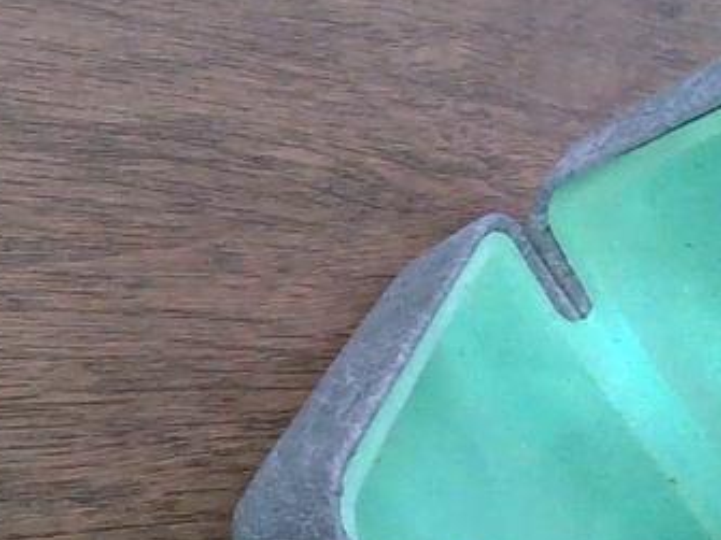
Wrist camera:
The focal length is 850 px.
### Quick one: depth of the spot at pixel (259, 115)?
Its depth is about 12.2 cm.

### Along the viewing direction, how far away is the spot at pixel (427, 530)?
11.0 cm or so.

### Tell me the distance from the viewpoint to the spot at pixel (351, 310).
The depth is 12.5 cm.

### From the camera, how far is the spot at pixel (110, 199)?
Estimated at 11.0 cm.

